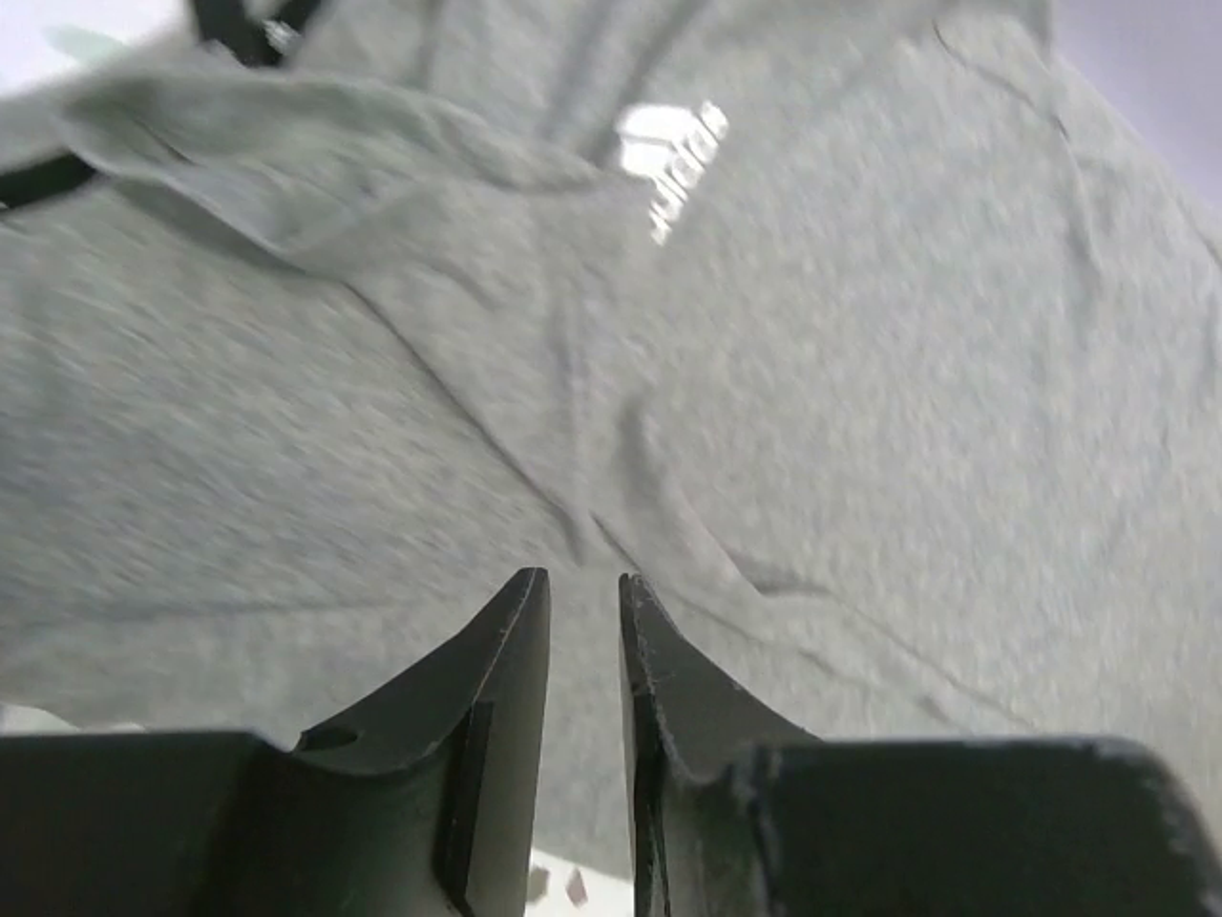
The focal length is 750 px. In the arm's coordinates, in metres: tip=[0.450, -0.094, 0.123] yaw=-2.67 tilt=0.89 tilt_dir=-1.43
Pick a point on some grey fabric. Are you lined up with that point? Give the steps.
Grey fabric: at (363, 352)
Going straight down, the gripper lands at: (477, 536)
Error right in the picture ≈ -0.035 m
Error up in the picture ≈ 0.057 m
Picture right, in the arm's axes = (cos(yaw), sin(yaw)) = (cos(-2.67), sin(-2.67)) = (-0.891, -0.454)
Picture up, in the arm's axes = (-sin(yaw), cos(yaw)) = (0.454, -0.891)
Move = error right × picture right + error up × picture up = -0.035 × (-0.891, -0.454) + 0.057 × (0.454, -0.891) = (0.057, -0.035) m
Goal = tip + move = (0.450, -0.094) + (0.057, -0.035) = (0.507, -0.129) m
Length of the move = √(0.057² + (-0.035)²) = 0.067 m
Lined up (within 0.02 m)? 0.067 ≥ 0.02, so no
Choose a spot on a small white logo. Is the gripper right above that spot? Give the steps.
Small white logo: at (669, 142)
Going straight down, the gripper lands at: (477, 536)
Error right in the picture ≈ 0.065 m
Error up in the picture ≈ 0.135 m
Picture right, in the arm's axes = (cos(yaw), sin(yaw)) = (cos(-2.67), sin(-2.67)) = (-0.891, -0.454)
Picture up, in the arm's axes = (-sin(yaw), cos(yaw)) = (0.454, -0.891)
Move = error right × picture right + error up × picture up = 0.065 × (-0.891, -0.454) + 0.135 × (0.454, -0.891) = (0.003, -0.150) m
Goal = tip + move = (0.450, -0.094) + (0.003, -0.150) = (0.453, -0.244) m
Length of the move = √(0.003² + (-0.150)²) = 0.150 m
Lined up (within 0.02 m)? 0.150 ≥ 0.02, so no
